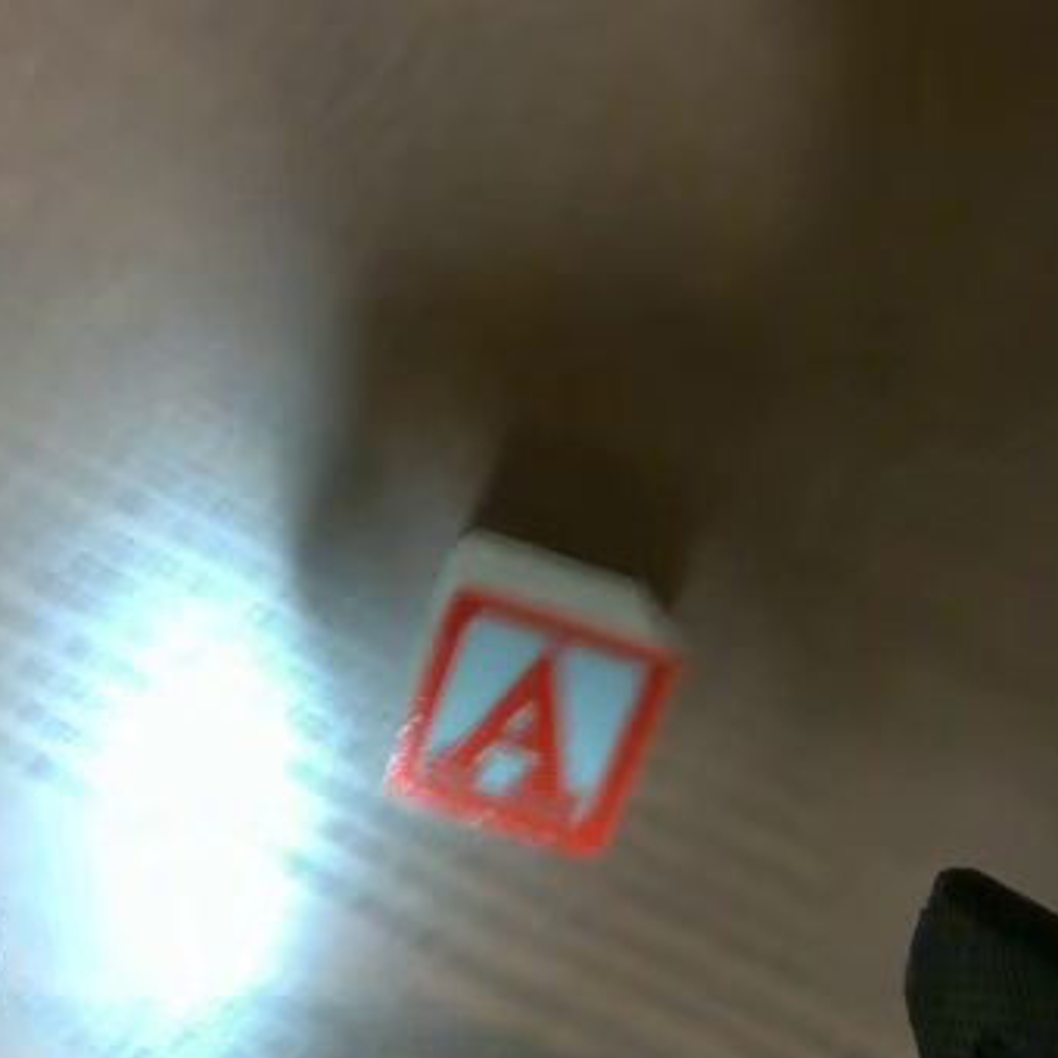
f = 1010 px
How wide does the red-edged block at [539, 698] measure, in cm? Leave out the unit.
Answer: 2.9
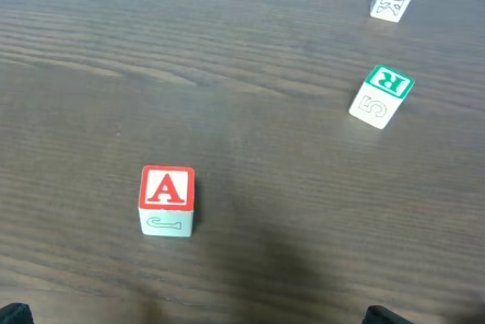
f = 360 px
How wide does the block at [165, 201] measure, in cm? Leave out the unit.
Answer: 3.0
